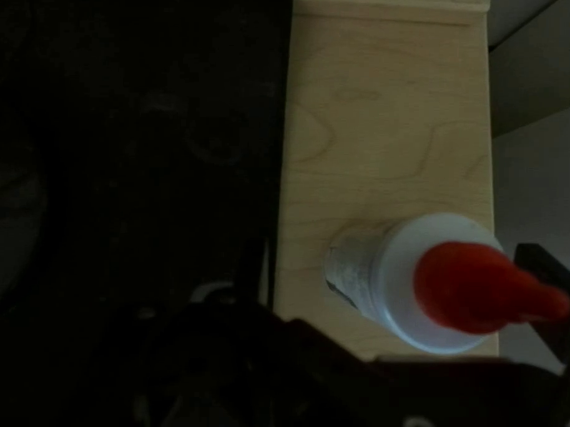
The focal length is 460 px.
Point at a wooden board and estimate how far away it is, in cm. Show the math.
Pixel: (388, 160)
Endpoints: (283, 180), (491, 192)
Size in the image = √((491 − 283)² + (192 − 180)²) = 208 px
Real size ≈ 11.1 cm
Depth = focal length × real size / size in the image = 460 × 11.1 / 208 = 24.5 cm
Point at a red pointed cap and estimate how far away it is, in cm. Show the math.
Pixel: (476, 293)
Endpoints: (481, 334), (503, 254)
Size in the image = √((503 − 481)² + (334 − 254)²) = 83 px
Real size ≈ 2.0 cm
Depth = focal length × real size / size in the image = 460 × 2.0 / 83 = 11.1 cm
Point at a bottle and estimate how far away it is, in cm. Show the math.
Pixel: (424, 273)
Endpoints: (409, 343), (482, 226)
Size in the image = √((482 − 409)² + (343 − 226)²) = 138 px
Real size ≈ 3.9 cm
Depth = focal length × real size / size in the image = 460 × 3.9 / 138 = 13.0 cm
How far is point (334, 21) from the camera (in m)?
0.235
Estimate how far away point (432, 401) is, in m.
0.074
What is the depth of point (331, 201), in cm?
23.0
